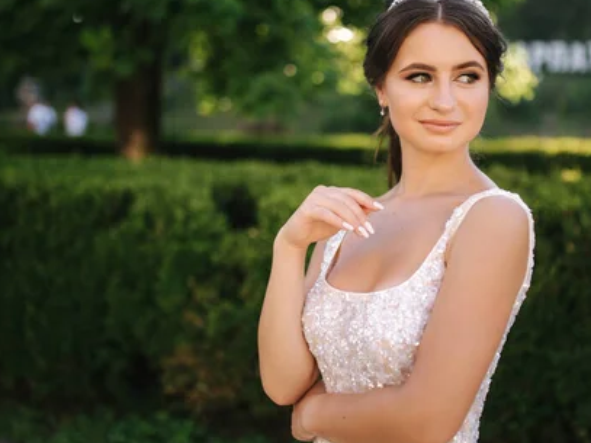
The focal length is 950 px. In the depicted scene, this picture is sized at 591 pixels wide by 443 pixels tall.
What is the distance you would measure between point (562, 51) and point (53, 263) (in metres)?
62.3

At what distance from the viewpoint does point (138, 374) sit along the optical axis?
655 cm

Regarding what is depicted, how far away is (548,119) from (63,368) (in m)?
41.0

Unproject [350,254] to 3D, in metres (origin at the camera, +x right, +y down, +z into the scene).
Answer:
(0.12, 0.08, 2.14)

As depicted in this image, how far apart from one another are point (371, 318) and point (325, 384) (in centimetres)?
23

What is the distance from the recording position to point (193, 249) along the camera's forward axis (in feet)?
18.2

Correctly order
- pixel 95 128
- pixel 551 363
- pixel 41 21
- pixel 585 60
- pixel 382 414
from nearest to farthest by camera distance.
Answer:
1. pixel 382 414
2. pixel 551 363
3. pixel 41 21
4. pixel 95 128
5. pixel 585 60

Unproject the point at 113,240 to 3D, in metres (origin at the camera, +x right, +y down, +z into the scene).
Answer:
(-1.11, 0.11, 5.83)

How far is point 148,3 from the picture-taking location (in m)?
7.95

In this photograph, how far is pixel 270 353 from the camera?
6.82 ft

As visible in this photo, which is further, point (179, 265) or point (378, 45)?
point (179, 265)

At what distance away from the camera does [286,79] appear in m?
8.66

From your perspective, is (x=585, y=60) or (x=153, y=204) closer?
(x=153, y=204)

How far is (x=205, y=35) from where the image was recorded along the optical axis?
9220mm

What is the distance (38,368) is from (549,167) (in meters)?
10.3

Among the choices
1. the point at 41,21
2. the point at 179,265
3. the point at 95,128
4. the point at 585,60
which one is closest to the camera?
the point at 179,265

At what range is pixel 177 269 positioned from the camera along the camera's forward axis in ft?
18.4

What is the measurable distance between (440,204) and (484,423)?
10.3 ft

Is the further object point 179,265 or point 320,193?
point 179,265

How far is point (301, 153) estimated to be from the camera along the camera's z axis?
15.5 meters

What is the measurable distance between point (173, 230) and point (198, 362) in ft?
2.60

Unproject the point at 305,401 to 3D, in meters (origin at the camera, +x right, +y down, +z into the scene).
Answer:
(0.02, 0.39, 2.06)

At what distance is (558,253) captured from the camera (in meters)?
4.67
